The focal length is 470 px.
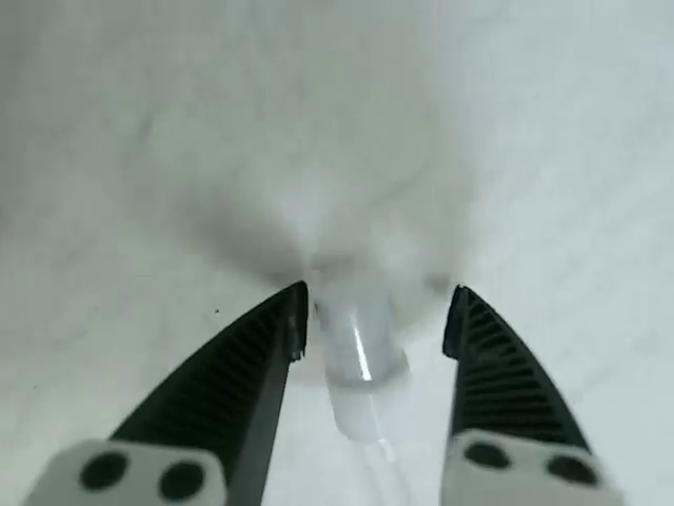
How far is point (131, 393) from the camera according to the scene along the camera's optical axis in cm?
15.9

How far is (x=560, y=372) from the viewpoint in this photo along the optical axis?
0.527ft

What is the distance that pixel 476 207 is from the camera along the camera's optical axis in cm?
13.5

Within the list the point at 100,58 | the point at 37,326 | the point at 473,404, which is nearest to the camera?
the point at 473,404

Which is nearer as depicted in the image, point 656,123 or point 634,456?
point 656,123

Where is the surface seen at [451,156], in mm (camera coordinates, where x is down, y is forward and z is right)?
(-26, 129, 28)

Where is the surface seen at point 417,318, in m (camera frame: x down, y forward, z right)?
(0.021, 0.151, 0.022)

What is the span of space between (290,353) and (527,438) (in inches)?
2.43

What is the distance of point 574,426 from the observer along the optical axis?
8.6 centimetres

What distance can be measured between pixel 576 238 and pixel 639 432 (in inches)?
3.32

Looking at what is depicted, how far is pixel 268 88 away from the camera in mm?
120

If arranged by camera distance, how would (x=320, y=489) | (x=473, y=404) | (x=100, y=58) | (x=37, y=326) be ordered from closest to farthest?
1. (x=473, y=404)
2. (x=100, y=58)
3. (x=37, y=326)
4. (x=320, y=489)

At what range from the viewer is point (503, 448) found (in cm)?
7.9

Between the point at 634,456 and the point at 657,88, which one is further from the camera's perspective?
the point at 634,456

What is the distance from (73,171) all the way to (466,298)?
0.358ft

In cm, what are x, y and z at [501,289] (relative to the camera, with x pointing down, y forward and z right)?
(1.1, 14.7, 4.8)

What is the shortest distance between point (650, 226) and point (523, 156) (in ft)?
0.15

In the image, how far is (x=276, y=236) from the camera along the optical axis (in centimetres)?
13.6

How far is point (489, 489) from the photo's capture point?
0.07 meters

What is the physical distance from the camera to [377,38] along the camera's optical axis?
0.380 feet

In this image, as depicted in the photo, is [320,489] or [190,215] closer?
[190,215]

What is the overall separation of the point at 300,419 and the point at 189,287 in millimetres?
65

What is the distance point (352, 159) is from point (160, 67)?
2.06 inches
